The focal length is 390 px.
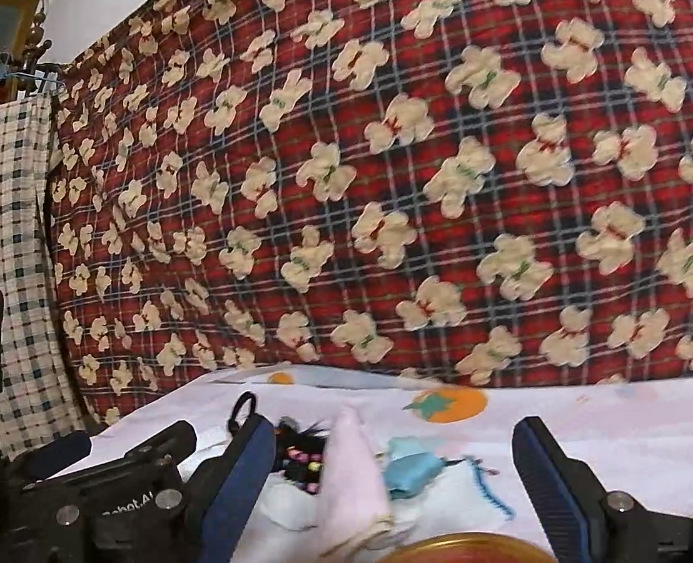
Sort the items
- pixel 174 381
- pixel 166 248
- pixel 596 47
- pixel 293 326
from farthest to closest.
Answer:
pixel 174 381, pixel 166 248, pixel 293 326, pixel 596 47

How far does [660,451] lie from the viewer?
0.22 meters

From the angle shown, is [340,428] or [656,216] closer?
[340,428]

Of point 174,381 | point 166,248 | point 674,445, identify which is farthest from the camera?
point 174,381

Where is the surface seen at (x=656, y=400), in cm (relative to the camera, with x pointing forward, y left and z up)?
(29.6, -32.7, -12.0)

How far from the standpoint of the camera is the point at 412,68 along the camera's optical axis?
0.37 metres

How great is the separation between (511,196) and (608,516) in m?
0.35

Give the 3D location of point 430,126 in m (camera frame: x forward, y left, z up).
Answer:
(0.380, -0.085, 0.167)

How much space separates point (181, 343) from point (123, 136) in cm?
41.6

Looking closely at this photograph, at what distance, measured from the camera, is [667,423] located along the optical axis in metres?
0.25

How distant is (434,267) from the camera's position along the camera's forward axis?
0.41 meters

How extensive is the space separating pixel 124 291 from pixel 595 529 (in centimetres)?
84.6

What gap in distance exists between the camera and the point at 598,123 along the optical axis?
0.31m

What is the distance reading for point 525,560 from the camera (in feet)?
0.39

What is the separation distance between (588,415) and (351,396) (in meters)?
0.28

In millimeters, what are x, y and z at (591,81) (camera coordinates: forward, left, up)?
(301, -244, 218)

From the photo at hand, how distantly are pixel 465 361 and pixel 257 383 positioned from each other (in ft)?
1.02

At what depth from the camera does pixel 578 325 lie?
1.176 ft

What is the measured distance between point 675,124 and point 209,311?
68.0 cm

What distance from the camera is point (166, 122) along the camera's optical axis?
0.55 m

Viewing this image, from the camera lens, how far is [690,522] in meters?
0.05
